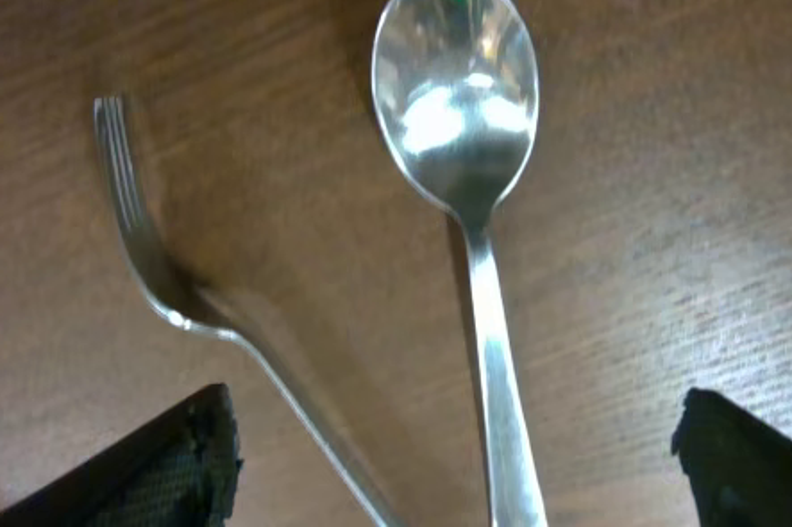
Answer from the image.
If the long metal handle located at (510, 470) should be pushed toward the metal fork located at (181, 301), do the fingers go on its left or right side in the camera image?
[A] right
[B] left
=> A
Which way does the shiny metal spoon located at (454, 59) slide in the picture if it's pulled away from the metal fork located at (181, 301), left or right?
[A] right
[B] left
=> A
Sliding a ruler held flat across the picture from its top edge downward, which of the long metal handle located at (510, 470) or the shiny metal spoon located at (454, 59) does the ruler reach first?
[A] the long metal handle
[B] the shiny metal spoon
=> B
